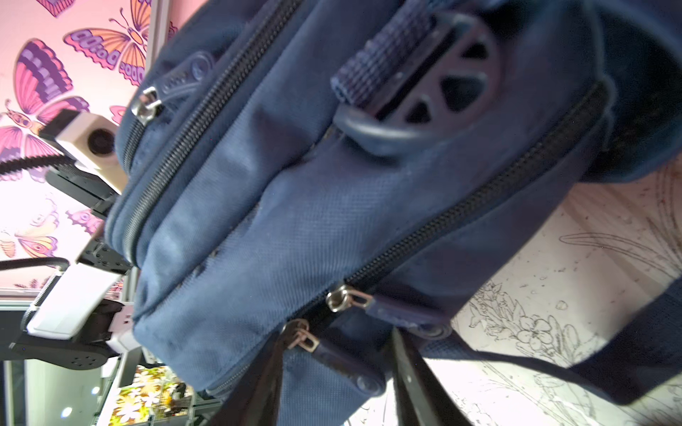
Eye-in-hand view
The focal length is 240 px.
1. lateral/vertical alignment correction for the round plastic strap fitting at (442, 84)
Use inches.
1.2 in right, then 3.4 in up.
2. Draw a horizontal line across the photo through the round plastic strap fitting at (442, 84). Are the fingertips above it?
No.
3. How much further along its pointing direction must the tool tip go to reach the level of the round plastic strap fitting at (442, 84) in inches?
Around 0.4 in.
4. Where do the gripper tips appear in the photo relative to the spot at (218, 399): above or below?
Above.
